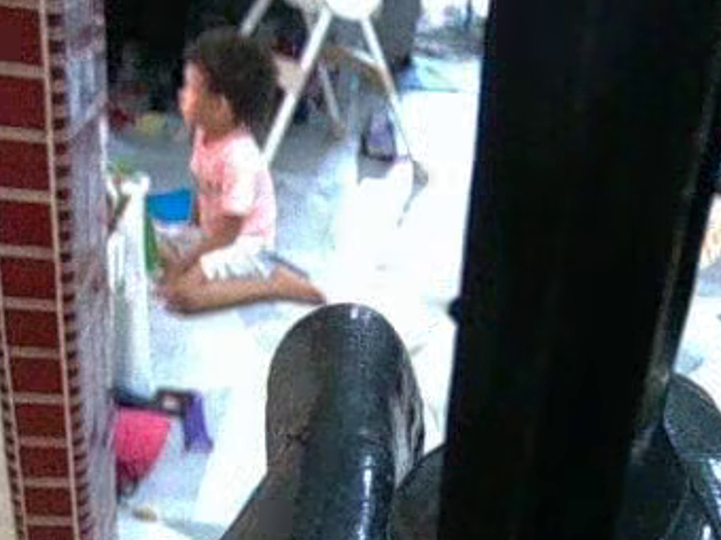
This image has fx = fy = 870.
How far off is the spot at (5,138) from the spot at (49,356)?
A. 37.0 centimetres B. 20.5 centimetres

B.

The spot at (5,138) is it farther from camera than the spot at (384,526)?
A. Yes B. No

A.

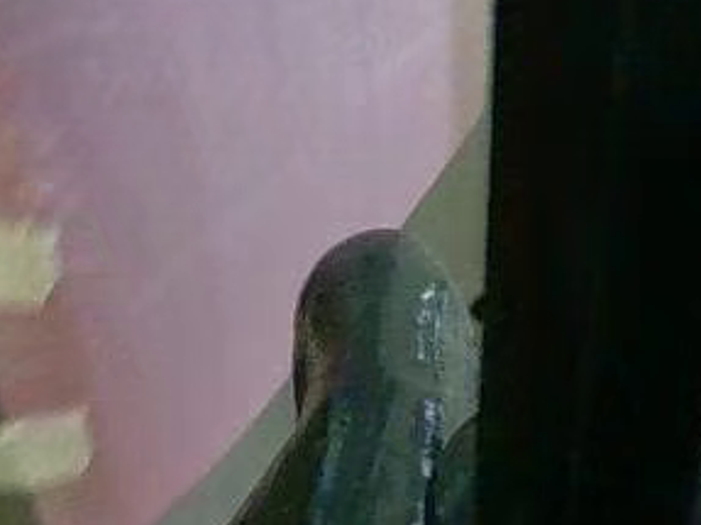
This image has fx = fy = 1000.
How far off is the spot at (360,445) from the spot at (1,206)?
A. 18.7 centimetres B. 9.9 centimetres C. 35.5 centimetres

C.

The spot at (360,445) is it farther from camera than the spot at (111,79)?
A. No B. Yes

A.

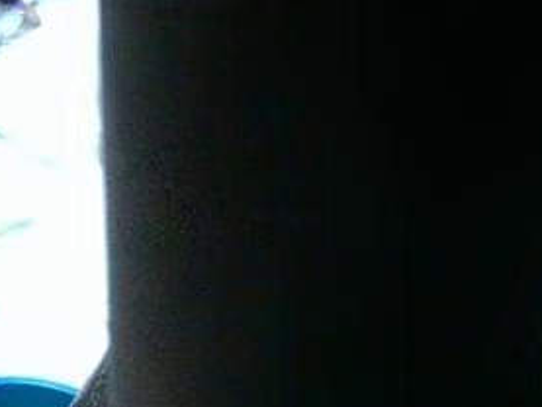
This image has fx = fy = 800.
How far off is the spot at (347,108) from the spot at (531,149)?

1.1 centimetres

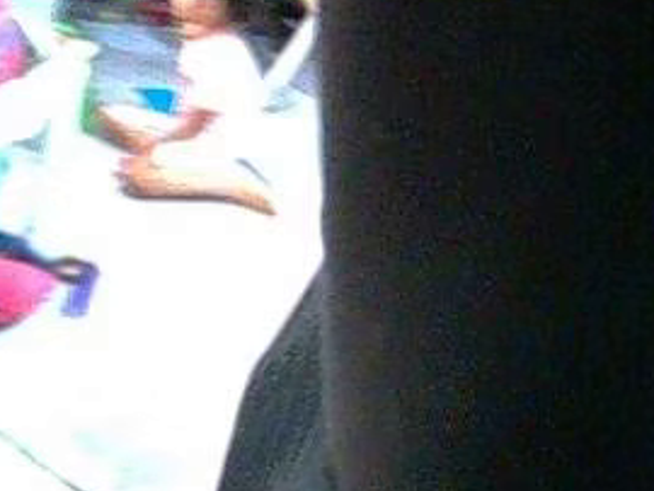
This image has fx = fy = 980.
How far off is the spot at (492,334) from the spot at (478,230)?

0.8 centimetres

